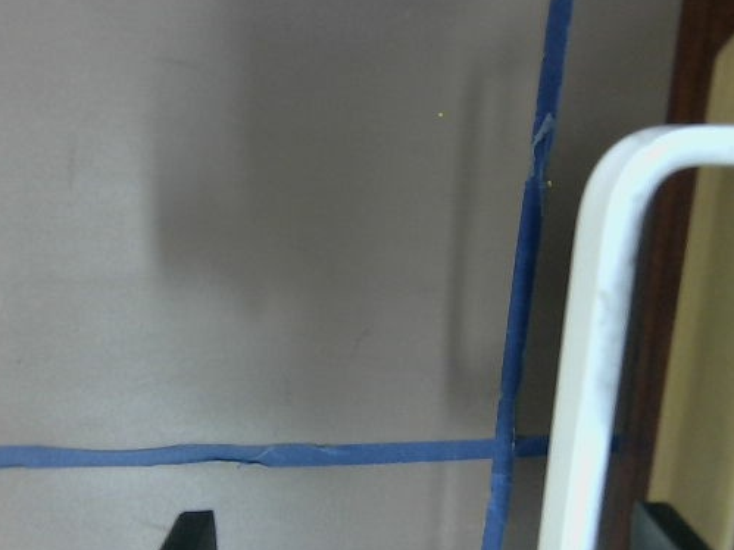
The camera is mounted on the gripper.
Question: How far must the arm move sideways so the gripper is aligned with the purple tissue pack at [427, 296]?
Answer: Purple tissue pack not found

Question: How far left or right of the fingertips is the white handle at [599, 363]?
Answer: 1.4 in to the right

